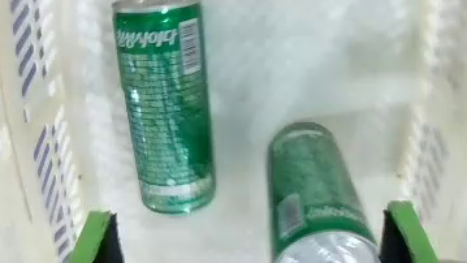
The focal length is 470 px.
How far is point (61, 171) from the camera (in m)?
0.29
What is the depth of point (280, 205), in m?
0.24
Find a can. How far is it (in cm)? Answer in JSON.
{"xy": [158, 25], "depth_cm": 24.1}
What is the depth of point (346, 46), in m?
0.30
